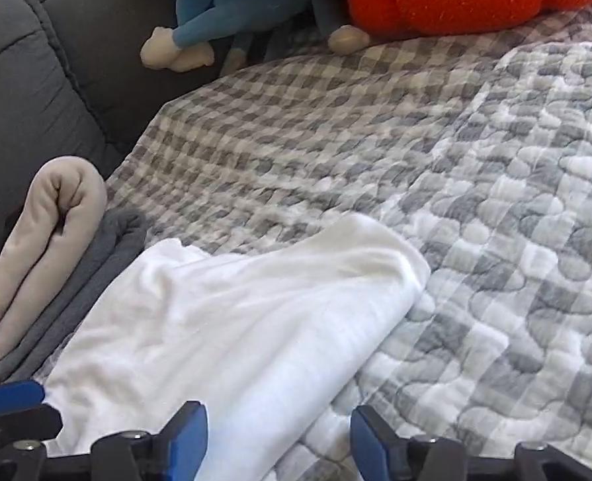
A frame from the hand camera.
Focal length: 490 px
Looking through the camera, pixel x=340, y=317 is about 19.0cm away.
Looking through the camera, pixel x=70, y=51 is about 62.6cm away.
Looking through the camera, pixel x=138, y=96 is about 65.1cm away.
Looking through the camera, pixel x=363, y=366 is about 18.3cm away.
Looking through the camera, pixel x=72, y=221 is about 36.8cm away.
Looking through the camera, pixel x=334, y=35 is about 46.7cm away.
